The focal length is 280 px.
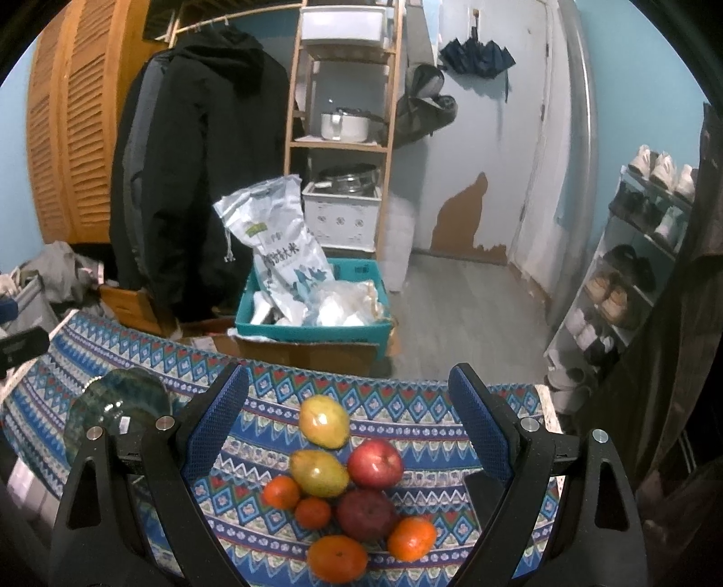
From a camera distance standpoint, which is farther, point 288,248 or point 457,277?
point 457,277

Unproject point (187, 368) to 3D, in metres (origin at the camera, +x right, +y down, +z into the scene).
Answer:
(-0.296, 0.139, 0.435)

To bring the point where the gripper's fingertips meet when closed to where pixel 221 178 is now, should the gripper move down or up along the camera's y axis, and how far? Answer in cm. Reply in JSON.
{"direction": "up", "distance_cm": 31.2}

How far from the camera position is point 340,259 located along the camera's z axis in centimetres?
79.2

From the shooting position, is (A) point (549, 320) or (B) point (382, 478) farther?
(A) point (549, 320)

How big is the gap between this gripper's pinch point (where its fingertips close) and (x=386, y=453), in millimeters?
249

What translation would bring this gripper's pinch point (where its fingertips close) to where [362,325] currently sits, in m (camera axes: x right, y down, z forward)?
(0.026, 0.035, 0.467)

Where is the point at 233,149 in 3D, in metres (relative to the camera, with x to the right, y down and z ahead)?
(-0.285, -0.352, 0.581)

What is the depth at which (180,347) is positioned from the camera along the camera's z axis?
465mm

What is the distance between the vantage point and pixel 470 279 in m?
1.507

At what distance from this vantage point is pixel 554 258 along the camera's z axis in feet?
4.269

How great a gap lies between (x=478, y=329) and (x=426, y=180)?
87.5 cm

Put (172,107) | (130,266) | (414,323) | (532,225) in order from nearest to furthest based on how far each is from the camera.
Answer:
(172,107)
(130,266)
(414,323)
(532,225)

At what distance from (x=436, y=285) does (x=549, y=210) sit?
860mm

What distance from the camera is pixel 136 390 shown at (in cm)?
36.0

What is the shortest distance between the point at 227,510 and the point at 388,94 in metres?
1.195

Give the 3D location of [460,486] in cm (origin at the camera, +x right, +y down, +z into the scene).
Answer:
(16.2, 28.4, 31.0)

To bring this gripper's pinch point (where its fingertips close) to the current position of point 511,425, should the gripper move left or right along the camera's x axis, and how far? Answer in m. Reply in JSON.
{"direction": "right", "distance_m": 0.049}

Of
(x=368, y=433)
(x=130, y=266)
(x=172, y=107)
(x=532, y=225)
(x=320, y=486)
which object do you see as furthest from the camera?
(x=532, y=225)

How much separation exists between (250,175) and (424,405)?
65.3cm

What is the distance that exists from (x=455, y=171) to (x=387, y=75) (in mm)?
790

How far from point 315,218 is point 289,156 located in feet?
0.650

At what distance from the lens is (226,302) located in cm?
96.2

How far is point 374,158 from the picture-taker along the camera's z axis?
3.172ft

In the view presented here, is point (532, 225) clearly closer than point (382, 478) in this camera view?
No

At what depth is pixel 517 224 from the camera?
1.548m

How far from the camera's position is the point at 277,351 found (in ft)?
2.024
